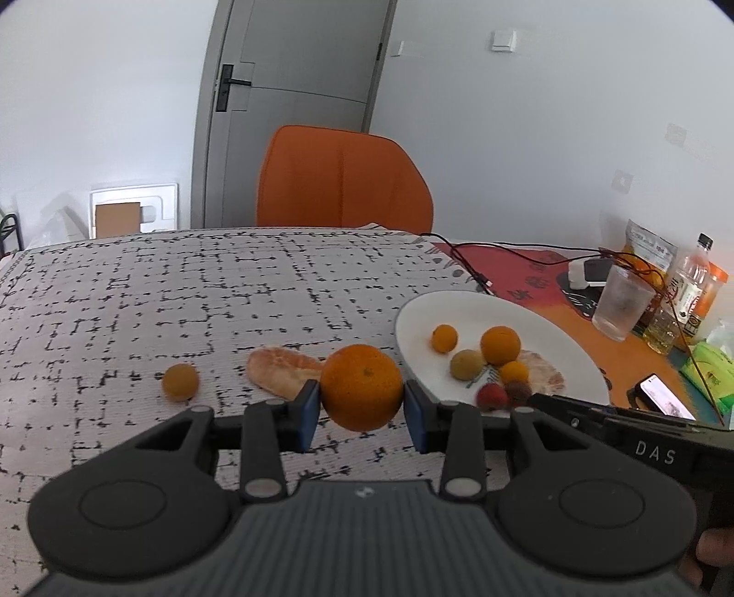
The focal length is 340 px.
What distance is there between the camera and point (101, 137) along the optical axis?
41.92 inches

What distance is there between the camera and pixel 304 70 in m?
1.340

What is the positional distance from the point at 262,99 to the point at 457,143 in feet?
3.038

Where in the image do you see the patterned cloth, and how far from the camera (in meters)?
(184, 285), 0.319 meters

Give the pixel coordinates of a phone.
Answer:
(663,403)

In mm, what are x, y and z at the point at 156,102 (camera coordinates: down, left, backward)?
(-919, 933, -1116)

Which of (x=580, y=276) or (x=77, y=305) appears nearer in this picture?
(x=77, y=305)

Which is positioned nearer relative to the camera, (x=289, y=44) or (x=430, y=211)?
(x=430, y=211)

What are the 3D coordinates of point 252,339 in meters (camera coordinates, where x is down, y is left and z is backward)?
(0.027, 0.093, -0.273)

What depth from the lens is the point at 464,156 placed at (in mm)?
1105

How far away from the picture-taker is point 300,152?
696 mm

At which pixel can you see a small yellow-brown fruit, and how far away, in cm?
(180,381), 20.0 cm

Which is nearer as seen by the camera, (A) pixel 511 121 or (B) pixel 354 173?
(B) pixel 354 173

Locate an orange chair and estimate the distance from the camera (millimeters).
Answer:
[343,179], 805 millimeters

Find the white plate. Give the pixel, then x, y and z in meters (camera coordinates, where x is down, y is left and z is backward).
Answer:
[422,312], at (0.005, -0.054, -0.311)

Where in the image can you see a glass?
[620,303]

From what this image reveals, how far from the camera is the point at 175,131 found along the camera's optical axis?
4.061 feet

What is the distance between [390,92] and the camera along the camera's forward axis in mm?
1441

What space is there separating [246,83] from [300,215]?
1.069 m

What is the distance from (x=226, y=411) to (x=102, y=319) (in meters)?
0.163

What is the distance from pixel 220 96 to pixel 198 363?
1.514m

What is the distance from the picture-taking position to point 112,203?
1.228 metres

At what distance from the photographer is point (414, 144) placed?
53.03 inches
